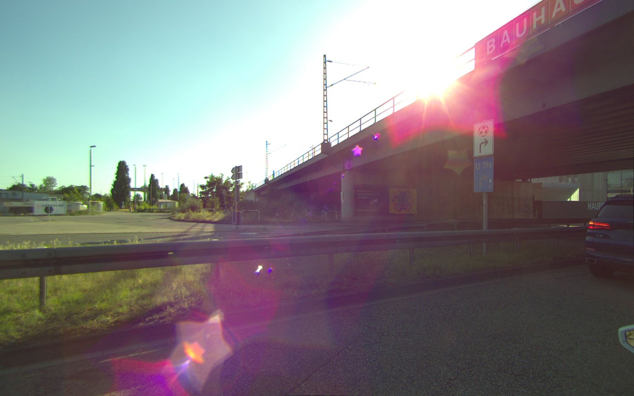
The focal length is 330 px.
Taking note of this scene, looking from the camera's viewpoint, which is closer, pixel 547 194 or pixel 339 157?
pixel 339 157

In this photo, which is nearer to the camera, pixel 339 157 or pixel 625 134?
pixel 625 134

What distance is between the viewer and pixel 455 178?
3645cm

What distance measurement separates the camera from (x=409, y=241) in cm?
635

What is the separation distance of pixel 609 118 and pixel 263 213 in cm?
2296

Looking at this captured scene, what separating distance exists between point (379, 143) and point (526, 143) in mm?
9786

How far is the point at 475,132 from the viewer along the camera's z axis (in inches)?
350

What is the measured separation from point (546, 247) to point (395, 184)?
78.8ft

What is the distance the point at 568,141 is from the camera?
63.1 ft

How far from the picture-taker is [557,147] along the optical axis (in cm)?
2102

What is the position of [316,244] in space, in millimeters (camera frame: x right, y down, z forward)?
(-51, 691, 5334)

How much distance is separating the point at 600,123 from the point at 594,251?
12077 mm

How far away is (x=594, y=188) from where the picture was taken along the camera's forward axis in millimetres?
67304

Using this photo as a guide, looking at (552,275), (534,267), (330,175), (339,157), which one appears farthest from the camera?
(330,175)

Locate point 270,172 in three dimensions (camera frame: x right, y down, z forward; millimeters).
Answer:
(-9965, -5492, 66746)

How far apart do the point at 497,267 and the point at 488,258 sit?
80 centimetres

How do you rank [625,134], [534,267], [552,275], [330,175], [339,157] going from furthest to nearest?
[330,175] → [339,157] → [625,134] → [534,267] → [552,275]

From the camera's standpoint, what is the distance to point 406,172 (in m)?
33.9

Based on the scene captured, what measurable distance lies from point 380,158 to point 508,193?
23310 millimetres

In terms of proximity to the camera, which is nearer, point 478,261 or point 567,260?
point 478,261

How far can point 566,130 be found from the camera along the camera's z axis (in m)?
16.2

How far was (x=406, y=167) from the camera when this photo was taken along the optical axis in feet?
106

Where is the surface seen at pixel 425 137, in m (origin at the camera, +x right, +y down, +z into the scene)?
(6.37, -3.63, 19.54)
